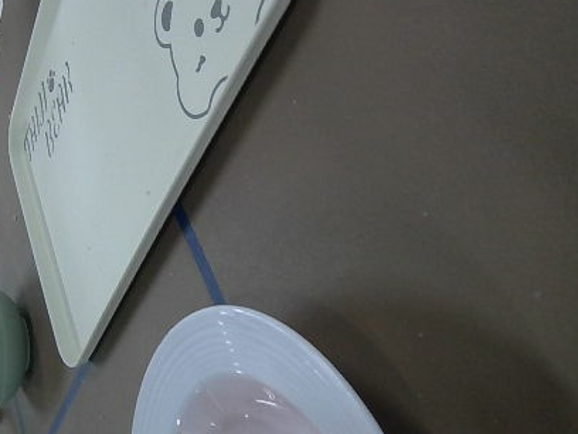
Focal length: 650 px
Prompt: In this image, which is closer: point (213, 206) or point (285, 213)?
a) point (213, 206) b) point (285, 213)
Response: b

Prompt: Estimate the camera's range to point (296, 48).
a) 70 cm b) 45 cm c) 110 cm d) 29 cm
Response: d

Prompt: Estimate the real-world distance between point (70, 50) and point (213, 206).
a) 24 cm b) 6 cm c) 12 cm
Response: a

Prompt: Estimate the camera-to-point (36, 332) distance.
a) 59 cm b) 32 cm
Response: a

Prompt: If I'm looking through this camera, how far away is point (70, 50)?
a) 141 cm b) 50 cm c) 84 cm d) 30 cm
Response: b

